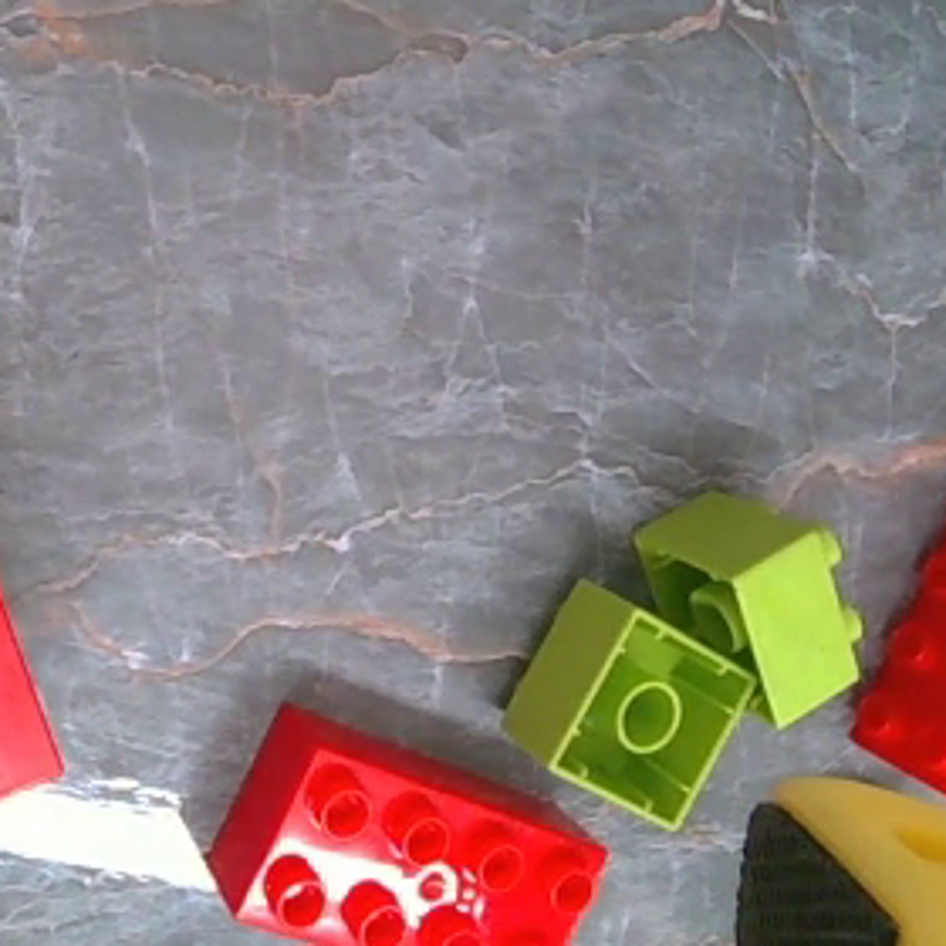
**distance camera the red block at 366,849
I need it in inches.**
9 inches

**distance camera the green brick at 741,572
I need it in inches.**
9 inches

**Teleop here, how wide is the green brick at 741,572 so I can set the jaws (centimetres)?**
3 centimetres

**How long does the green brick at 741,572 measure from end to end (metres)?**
0.04 metres

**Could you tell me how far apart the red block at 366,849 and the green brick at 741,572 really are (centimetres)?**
8 centimetres

